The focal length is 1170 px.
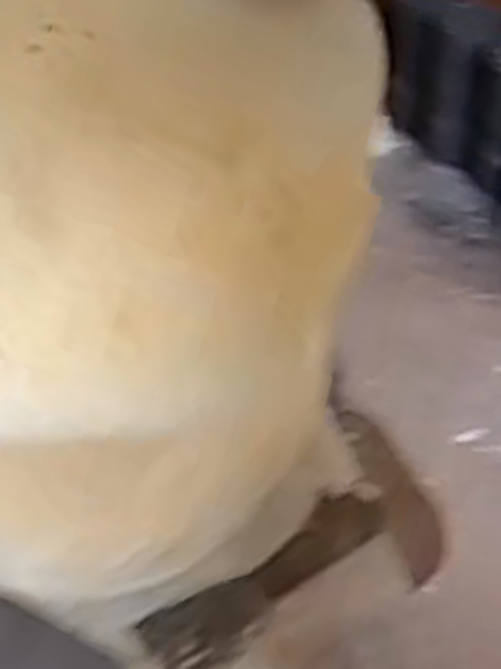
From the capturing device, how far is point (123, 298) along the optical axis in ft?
2.113

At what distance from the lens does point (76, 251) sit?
630 mm

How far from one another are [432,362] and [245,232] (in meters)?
1.109

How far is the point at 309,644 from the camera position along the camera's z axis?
848mm

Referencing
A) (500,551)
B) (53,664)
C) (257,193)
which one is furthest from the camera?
(500,551)

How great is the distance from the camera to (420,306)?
1.778 metres

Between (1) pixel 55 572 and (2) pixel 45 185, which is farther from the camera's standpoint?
(1) pixel 55 572

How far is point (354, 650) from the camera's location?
85.2 centimetres

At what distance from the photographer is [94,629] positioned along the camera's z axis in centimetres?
87.7

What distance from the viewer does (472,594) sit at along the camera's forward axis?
1.550 metres

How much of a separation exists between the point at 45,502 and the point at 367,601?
24.3 centimetres

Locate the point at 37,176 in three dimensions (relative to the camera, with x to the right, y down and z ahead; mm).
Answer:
(-113, -84, 618)

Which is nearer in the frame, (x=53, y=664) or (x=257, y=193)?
(x=257, y=193)

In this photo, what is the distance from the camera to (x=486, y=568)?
61.67 inches

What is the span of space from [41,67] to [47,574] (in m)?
0.419

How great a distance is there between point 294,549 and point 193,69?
0.410 m

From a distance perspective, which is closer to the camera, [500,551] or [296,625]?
[296,625]

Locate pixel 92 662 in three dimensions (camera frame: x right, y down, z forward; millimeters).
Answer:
(-108, 220, 830)

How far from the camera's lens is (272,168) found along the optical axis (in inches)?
23.52

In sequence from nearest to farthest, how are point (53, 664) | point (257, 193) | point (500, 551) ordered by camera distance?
1. point (257, 193)
2. point (53, 664)
3. point (500, 551)

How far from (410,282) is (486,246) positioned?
0.159 meters

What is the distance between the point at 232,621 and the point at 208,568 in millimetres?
51

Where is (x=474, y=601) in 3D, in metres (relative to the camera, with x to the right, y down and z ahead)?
(0.286, 0.336, 1.541)
